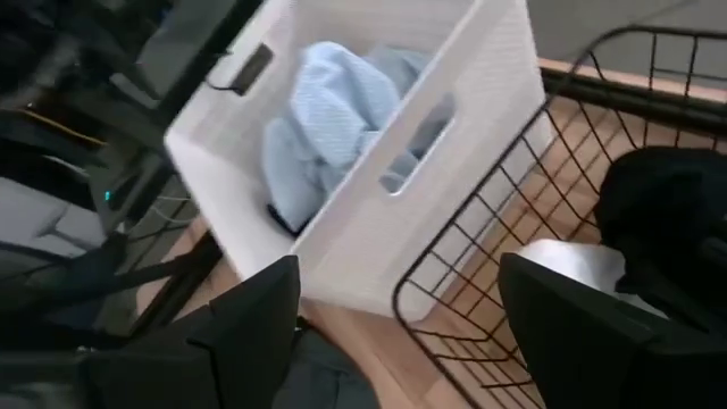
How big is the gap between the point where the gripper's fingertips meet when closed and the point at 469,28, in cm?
19.4

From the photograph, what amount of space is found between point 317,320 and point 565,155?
355 millimetres

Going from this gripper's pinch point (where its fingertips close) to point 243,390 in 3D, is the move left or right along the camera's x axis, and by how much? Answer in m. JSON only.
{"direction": "left", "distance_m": 0.034}

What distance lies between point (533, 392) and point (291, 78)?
0.50 meters

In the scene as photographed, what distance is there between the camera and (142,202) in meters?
0.99

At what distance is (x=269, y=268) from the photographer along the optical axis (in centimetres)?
9.5

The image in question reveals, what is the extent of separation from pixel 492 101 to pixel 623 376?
25.9 cm

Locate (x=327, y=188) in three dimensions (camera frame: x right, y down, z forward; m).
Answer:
(-0.043, -0.018, 0.366)

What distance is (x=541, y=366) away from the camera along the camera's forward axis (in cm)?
8.6

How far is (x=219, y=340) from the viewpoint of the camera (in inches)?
2.38

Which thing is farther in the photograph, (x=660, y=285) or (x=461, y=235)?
(x=461, y=235)

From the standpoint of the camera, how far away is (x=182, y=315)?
68.5 cm

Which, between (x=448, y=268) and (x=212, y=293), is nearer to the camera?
(x=448, y=268)

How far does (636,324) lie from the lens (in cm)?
6.5

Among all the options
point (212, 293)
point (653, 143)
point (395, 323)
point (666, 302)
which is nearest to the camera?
point (666, 302)

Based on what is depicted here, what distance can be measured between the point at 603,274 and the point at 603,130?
0.17 m

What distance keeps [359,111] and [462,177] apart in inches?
4.65

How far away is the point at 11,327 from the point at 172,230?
0.34m

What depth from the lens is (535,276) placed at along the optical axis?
0.09m

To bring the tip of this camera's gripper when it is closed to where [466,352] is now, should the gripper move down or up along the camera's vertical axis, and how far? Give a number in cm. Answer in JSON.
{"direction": "down", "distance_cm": 12.4}

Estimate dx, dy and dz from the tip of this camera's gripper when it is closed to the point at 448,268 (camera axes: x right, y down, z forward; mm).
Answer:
(63, 41, 249)

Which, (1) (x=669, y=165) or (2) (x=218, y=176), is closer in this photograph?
(1) (x=669, y=165)

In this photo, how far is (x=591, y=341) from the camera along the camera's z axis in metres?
0.07

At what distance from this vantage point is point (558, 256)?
0.888 ft

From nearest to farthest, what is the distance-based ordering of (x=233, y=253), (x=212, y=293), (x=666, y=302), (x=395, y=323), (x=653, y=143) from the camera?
(x=666, y=302)
(x=233, y=253)
(x=653, y=143)
(x=395, y=323)
(x=212, y=293)

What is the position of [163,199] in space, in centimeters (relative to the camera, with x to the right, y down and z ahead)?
(-55.1, -1.9, 97.2)

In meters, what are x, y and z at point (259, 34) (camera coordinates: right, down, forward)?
(-0.157, -0.240, 0.514)
